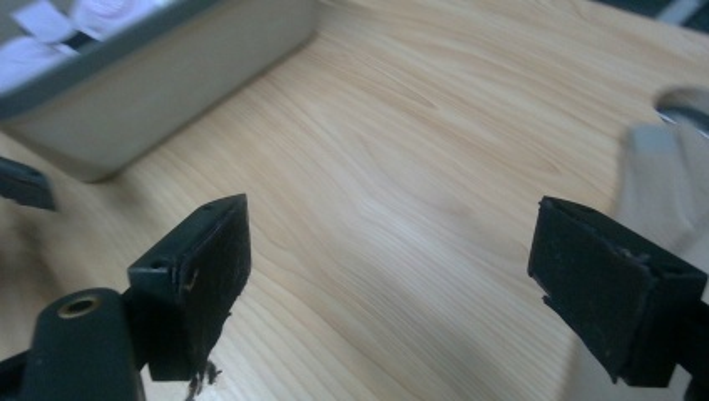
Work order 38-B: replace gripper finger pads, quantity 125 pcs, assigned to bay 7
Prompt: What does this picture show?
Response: It shows the two dark fingers of a gripper above a pale wood-grain surface, with a greyish container holding whitish items at the upper left and a light beige item at the right edge.

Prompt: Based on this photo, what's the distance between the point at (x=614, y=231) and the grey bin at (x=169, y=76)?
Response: About 27.7 cm.

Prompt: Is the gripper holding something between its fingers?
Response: No, there is nothing between its fingers.

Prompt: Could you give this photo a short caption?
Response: A black gripper is held open over a light wooden surface.

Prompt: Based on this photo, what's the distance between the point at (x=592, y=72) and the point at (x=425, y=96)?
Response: approx 12.9 cm

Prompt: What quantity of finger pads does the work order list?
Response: 125 pcs

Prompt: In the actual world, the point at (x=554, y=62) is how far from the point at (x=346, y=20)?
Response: Estimated: 18.9 cm.

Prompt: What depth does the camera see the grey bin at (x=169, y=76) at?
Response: Maybe 25.8 cm.

